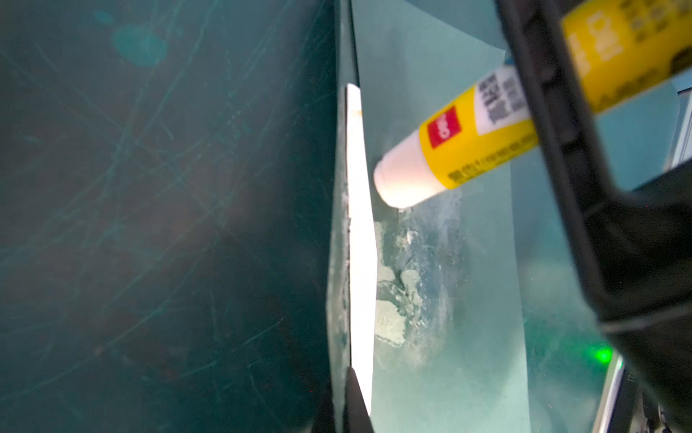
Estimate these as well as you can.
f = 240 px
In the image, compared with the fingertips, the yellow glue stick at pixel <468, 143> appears higher.
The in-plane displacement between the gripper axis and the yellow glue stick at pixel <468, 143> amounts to 1.5 in right and 3.0 in up.
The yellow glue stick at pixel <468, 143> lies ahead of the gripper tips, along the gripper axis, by 0.5 in.
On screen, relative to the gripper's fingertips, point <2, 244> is higher.
